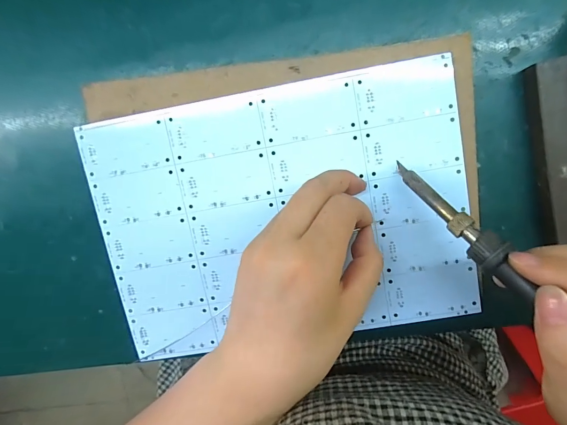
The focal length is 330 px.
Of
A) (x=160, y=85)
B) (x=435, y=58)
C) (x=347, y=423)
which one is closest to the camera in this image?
(x=347, y=423)

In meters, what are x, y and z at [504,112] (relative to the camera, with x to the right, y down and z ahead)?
(0.147, -0.066, 0.207)

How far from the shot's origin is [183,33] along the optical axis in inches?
9.04

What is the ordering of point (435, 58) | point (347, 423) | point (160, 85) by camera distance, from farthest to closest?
point (160, 85)
point (435, 58)
point (347, 423)

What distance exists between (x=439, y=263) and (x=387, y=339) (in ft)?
0.340

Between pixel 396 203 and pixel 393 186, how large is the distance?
1.1cm

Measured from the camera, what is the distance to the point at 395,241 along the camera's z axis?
0.210 metres

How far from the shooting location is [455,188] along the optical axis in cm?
20.0

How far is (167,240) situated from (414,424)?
0.592 ft

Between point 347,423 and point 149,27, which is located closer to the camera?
point 347,423

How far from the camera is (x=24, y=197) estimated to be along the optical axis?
0.268 meters

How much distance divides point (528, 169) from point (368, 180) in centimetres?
11.2

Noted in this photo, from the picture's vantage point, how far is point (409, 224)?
0.681 ft

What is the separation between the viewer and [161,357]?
0.250 meters

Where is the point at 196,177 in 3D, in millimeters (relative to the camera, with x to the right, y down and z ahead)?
(-55, -23, 223)

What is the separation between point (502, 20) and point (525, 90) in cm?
4.6

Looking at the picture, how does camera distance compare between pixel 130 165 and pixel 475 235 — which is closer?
pixel 475 235

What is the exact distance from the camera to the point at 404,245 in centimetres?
21.0

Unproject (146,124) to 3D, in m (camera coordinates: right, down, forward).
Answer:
(-0.084, -0.055, 0.219)

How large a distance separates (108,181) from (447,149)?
21.9 centimetres

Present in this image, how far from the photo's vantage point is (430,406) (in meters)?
0.166

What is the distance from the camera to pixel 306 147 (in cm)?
20.9

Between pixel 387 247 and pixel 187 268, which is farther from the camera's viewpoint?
pixel 187 268
